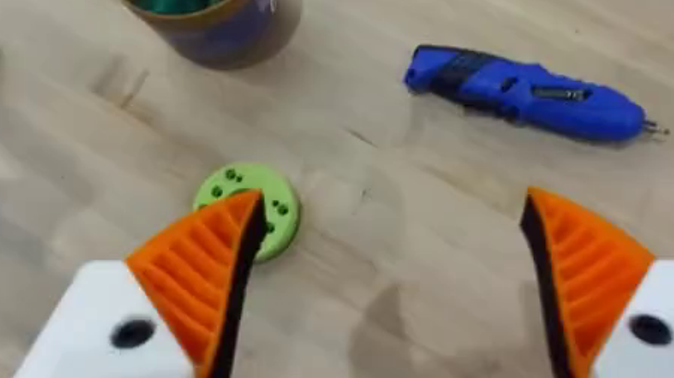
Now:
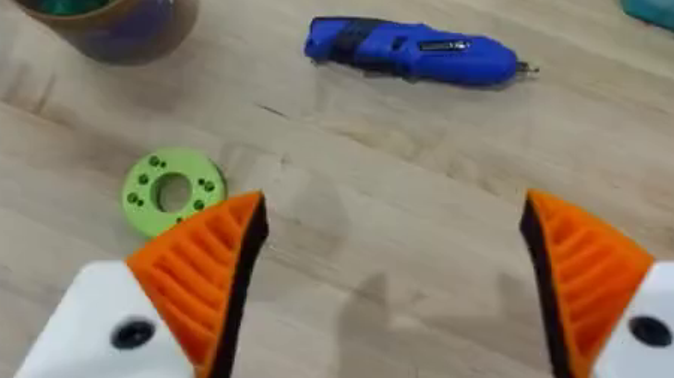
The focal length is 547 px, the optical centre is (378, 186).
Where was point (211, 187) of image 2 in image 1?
[284, 210]
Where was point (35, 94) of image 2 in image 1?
[124, 88]
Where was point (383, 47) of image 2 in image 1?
[491, 85]
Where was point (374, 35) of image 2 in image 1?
[483, 71]
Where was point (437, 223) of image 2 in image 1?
[525, 289]
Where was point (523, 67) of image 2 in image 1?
[651, 127]
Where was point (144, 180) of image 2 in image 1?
[217, 192]
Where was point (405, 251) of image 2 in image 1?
[485, 315]
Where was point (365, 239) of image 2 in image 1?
[441, 294]
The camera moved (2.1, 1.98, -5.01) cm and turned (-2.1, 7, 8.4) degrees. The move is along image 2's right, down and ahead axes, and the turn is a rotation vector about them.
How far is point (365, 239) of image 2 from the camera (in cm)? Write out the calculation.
In image 1: (441, 294)
Lens distortion: small
Without the rotation = (441, 294) rotated by (2.1, -7, -8.4) degrees = (387, 267)
Disparity in y = 267 - 239 = 28 px
Pixels from centre = 267 - 186 = 81 px
Depth = (focal length * move down - pixels from centre * move ahead) / disparity = (547 * 1.98 - 81 * (-5.01)) / 28 = (1083.06 - (-405.81)) / 28 = 1488.87 / 28 = 53.2 cm
